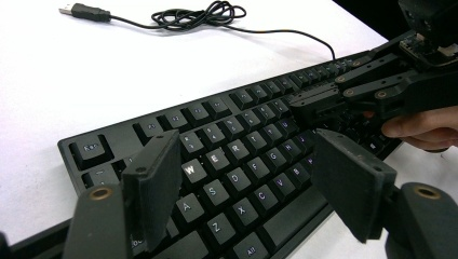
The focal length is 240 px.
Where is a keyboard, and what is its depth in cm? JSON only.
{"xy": [252, 207], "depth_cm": 14.7}
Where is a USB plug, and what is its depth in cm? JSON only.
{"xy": [83, 12], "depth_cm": 23.4}
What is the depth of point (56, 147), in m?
0.153
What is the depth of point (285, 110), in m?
0.212
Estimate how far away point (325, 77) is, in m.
0.277
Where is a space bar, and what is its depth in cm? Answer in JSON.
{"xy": [279, 229], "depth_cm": 14.6}
